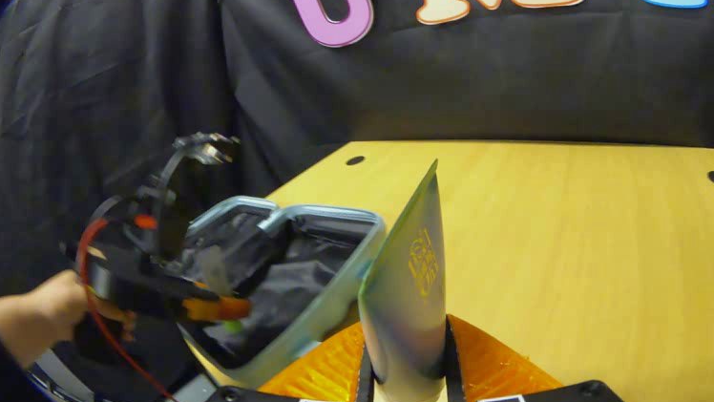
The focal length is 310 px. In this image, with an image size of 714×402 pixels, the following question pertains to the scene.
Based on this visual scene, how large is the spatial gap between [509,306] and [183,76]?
1.140 m

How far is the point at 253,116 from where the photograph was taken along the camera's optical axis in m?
1.023

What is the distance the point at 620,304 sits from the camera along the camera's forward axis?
0.228 metres

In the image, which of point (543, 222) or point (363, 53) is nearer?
point (543, 222)

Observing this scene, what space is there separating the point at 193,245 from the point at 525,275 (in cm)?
63.7

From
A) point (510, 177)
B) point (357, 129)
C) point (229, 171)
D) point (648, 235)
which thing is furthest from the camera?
point (229, 171)

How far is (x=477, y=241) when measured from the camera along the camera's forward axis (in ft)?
1.366

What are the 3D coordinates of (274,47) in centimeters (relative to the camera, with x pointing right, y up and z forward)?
(-28.9, 55.0, 85.3)

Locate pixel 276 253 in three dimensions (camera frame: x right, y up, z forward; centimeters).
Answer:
(-13.9, -10.1, 50.5)

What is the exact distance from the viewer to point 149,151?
88.1 cm

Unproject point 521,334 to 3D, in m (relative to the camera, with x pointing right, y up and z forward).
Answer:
(0.167, -0.166, 0.263)

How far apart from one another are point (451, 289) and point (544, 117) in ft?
1.626

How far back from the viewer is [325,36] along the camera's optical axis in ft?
2.408

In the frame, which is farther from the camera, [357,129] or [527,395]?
[357,129]

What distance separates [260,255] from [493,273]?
0.356 metres

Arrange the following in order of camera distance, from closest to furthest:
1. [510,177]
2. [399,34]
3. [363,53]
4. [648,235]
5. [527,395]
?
[527,395] → [648,235] → [510,177] → [399,34] → [363,53]

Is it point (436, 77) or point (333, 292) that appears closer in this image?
point (333, 292)

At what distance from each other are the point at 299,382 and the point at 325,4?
35.04 inches

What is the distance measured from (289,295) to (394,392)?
364 mm

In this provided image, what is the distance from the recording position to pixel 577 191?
418mm

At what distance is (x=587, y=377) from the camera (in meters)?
0.182

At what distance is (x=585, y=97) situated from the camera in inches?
18.87

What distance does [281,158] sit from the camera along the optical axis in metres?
1.093
